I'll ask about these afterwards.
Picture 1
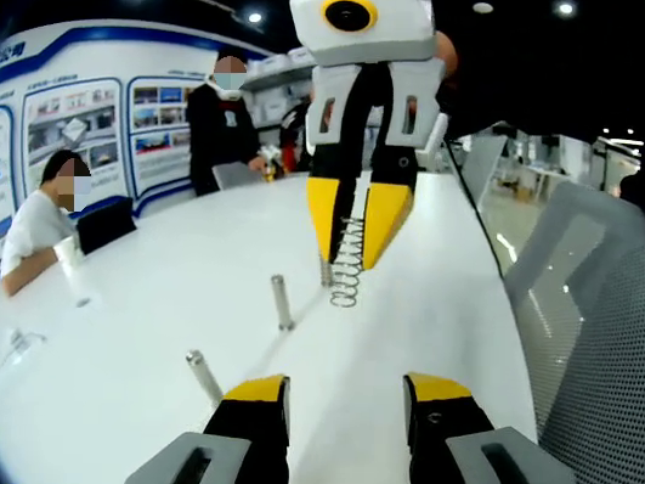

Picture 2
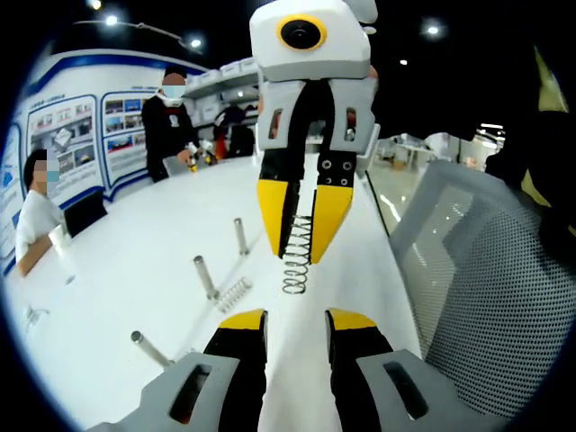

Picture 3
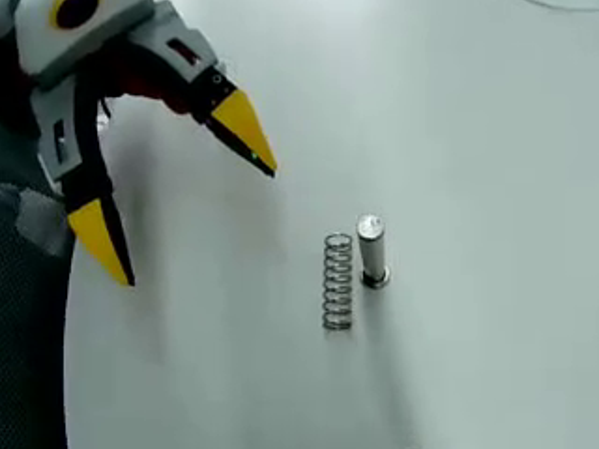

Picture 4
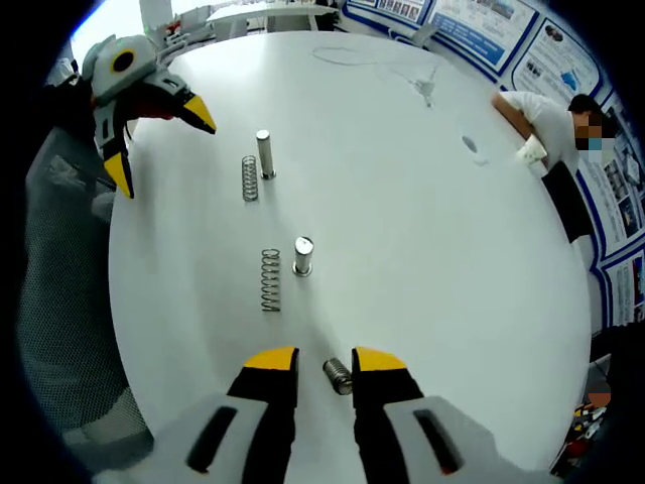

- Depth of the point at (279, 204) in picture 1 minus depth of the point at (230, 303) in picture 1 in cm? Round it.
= 50
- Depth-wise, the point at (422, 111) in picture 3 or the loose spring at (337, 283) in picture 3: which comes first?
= loose spring at (337, 283) in picture 3
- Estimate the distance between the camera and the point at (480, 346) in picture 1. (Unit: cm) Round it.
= 19
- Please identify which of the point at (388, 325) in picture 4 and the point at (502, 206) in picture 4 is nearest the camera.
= point at (388, 325) in picture 4
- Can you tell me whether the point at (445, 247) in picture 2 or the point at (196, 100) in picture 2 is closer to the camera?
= point at (445, 247) in picture 2
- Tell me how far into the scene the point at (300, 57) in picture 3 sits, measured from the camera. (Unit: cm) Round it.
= 32
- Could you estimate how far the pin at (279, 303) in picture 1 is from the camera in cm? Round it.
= 23
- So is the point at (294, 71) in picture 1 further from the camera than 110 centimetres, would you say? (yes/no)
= Yes
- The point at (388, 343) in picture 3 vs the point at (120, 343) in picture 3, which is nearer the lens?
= point at (388, 343) in picture 3
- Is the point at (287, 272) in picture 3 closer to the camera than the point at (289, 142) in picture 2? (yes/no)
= No
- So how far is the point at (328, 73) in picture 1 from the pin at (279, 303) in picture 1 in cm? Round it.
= 19
